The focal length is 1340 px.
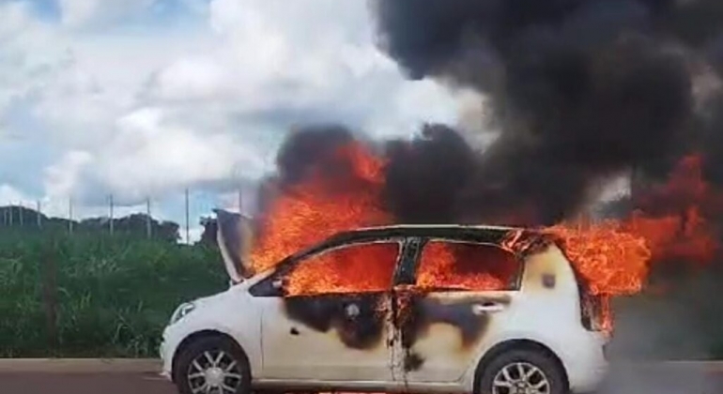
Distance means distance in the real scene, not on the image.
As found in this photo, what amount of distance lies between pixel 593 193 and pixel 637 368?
2852mm

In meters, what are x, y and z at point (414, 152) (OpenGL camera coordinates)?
(0.55, 0.47, -14.02)

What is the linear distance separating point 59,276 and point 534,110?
766cm

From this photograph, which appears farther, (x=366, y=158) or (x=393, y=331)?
(x=366, y=158)

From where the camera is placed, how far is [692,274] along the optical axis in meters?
14.9

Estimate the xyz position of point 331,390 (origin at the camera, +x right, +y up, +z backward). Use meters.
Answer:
(-0.24, -1.56, -10.80)

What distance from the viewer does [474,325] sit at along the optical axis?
10.5 m

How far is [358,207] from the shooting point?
13086 mm

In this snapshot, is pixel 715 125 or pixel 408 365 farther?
pixel 715 125

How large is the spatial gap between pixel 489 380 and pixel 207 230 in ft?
18.3

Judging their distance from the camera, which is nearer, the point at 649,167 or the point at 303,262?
the point at 303,262

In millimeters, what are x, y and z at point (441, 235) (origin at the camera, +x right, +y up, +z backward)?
(656, -319, -10961)

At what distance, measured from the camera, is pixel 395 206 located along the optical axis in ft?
45.0

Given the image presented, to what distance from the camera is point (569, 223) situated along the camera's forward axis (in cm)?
1316

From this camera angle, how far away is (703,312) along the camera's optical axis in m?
16.1

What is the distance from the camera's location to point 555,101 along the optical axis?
14281 mm

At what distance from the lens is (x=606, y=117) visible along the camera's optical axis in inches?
560

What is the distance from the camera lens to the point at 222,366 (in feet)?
35.5

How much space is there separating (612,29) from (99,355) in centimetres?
730

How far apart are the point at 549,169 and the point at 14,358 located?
692 centimetres

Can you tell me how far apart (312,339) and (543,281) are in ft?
6.23
